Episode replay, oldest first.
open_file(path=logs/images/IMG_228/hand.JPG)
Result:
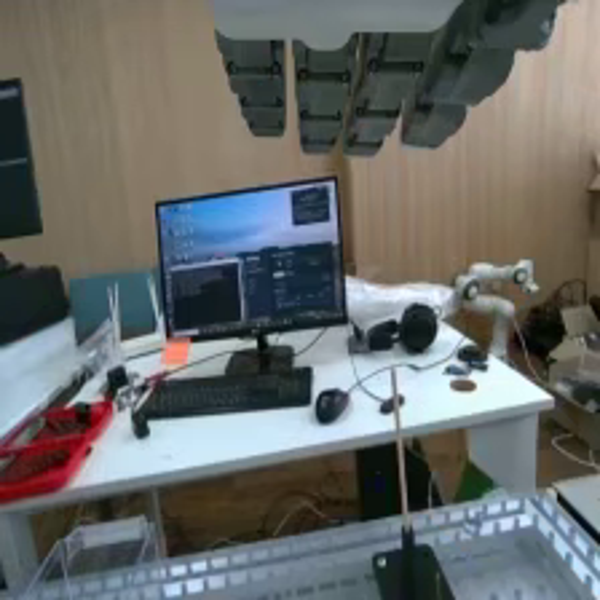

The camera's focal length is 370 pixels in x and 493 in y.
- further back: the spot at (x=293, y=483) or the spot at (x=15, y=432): The spot at (x=293, y=483)
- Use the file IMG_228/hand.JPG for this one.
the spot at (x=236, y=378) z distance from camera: 1000 mm
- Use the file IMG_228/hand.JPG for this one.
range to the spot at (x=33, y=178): 1015 mm
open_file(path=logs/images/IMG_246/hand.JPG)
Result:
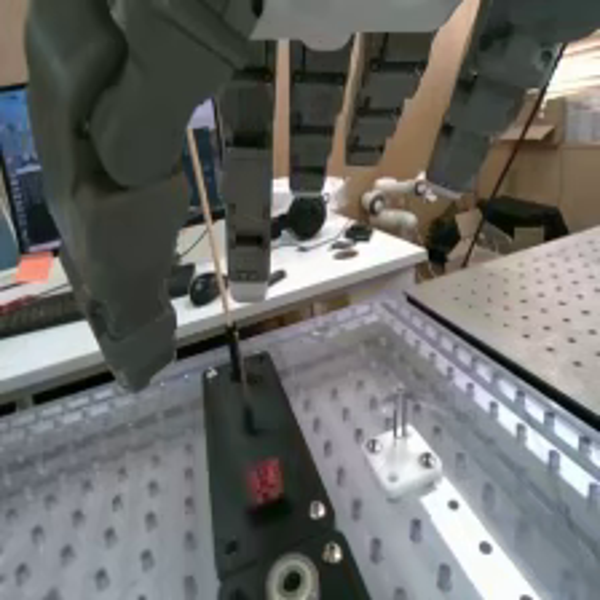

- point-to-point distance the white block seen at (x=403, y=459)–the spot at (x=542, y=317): 232 mm
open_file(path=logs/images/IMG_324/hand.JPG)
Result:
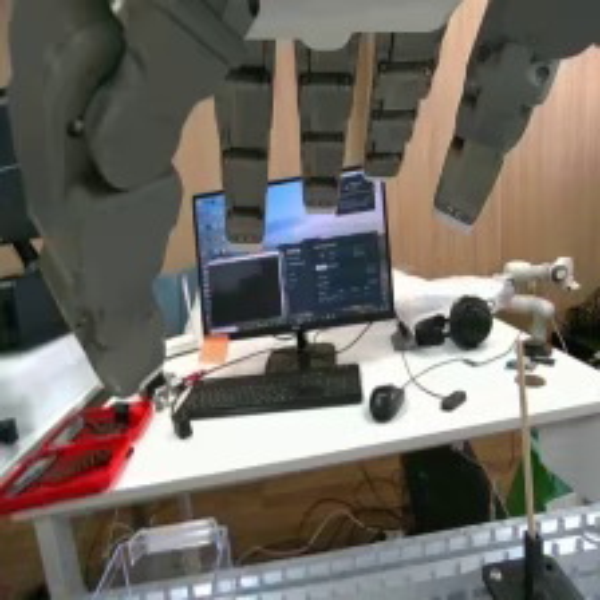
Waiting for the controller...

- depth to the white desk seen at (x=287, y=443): 716 mm
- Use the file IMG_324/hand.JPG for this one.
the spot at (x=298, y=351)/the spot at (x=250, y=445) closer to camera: The spot at (x=250, y=445)
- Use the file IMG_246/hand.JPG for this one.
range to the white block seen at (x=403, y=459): 233 mm
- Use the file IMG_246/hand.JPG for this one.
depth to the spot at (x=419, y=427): 265 mm
